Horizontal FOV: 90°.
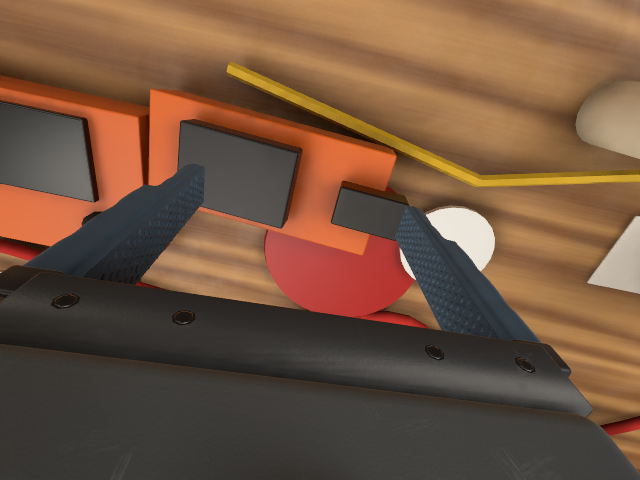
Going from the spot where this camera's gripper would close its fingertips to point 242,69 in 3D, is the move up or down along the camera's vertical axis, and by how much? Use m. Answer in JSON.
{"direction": "up", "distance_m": 0.126}

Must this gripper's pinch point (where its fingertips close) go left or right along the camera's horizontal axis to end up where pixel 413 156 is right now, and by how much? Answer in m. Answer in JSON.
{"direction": "right", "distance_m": 0.097}

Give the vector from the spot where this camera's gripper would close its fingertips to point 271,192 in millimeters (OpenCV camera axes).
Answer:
(-32, -17, 66)

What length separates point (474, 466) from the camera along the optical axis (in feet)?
0.175

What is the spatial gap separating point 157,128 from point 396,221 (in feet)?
0.745

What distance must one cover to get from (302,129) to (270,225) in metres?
0.088

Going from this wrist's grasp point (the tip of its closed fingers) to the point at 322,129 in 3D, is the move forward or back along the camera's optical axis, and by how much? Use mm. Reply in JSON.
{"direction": "forward", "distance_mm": 115}

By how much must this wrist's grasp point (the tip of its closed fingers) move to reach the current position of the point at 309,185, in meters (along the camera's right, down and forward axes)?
(0.000, -0.026, 0.083)

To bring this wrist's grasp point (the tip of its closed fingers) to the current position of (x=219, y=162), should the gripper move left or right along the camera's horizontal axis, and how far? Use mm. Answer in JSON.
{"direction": "left", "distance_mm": 75}

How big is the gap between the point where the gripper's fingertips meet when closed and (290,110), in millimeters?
152

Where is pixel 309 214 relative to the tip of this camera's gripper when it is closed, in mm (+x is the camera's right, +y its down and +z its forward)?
(-1, -1, 94)

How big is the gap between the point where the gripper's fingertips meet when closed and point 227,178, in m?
0.100

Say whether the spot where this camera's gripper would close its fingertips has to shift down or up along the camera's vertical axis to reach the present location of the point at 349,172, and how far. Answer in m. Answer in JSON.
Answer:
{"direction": "up", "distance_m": 0.036}

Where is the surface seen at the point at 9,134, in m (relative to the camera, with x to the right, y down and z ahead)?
(-0.279, -0.095, 0.286)

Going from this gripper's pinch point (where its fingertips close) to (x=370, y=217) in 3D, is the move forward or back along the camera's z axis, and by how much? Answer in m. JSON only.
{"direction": "forward", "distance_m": 0.065}

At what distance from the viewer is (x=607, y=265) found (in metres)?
0.367

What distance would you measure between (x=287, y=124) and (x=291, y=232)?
9.9 centimetres

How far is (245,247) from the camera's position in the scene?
39.3 cm

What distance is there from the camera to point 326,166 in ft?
0.923

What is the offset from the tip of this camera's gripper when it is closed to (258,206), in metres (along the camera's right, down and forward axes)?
(-0.045, -0.006, 0.073)
